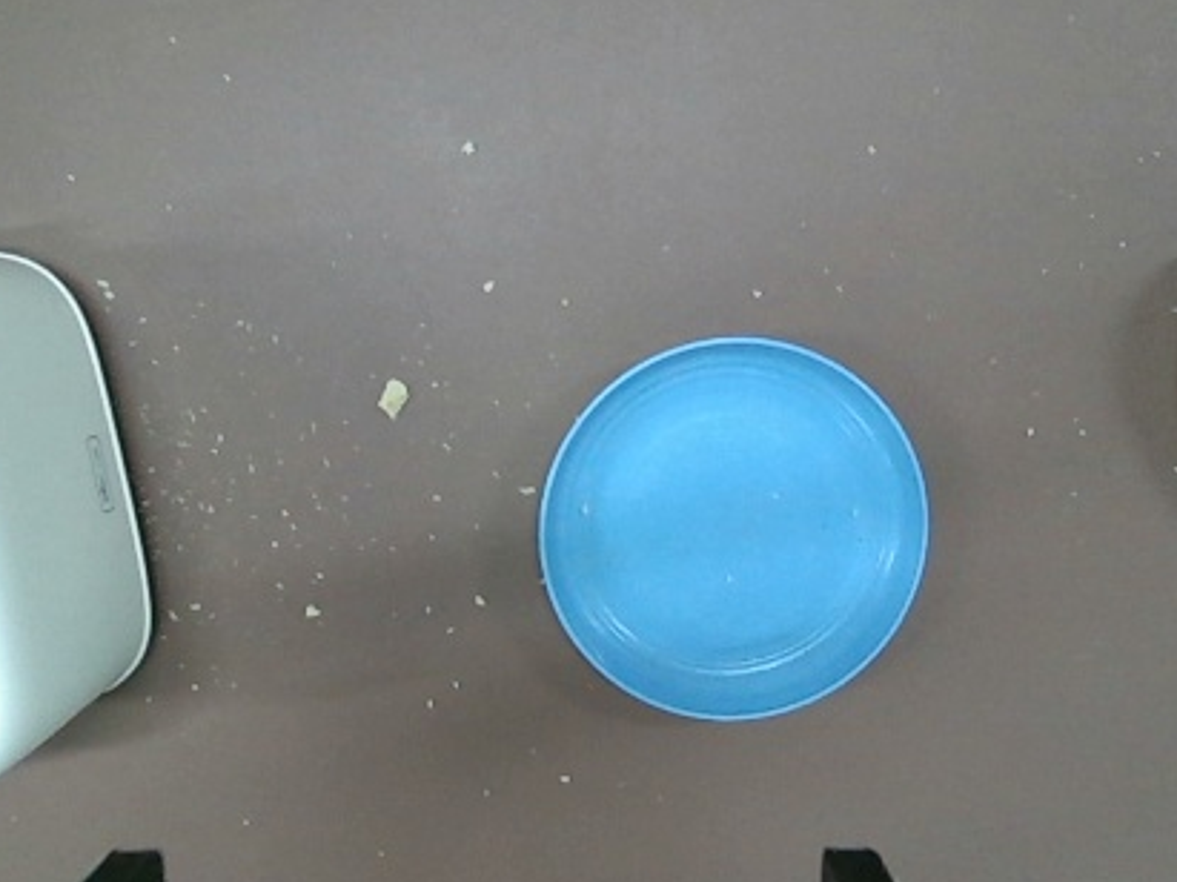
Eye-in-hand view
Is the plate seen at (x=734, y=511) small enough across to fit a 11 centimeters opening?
No.
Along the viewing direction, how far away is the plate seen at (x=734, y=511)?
The camera sees the plate seen at (x=734, y=511) at a depth of 58.1 centimeters.
